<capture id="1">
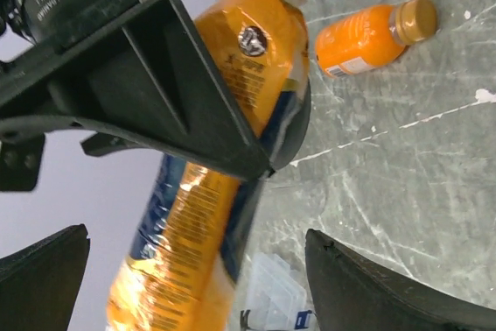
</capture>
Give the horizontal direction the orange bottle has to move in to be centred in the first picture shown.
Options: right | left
left
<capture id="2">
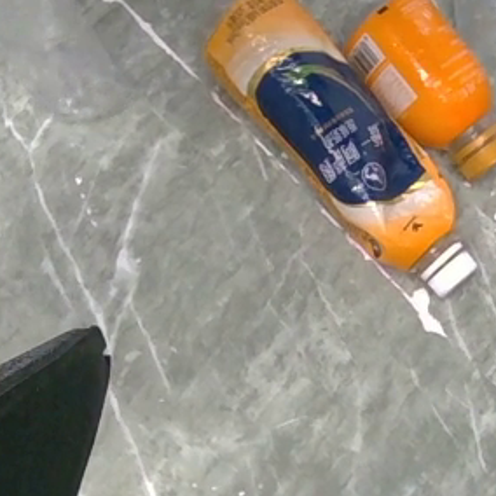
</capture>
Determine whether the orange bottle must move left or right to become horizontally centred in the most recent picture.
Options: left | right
left
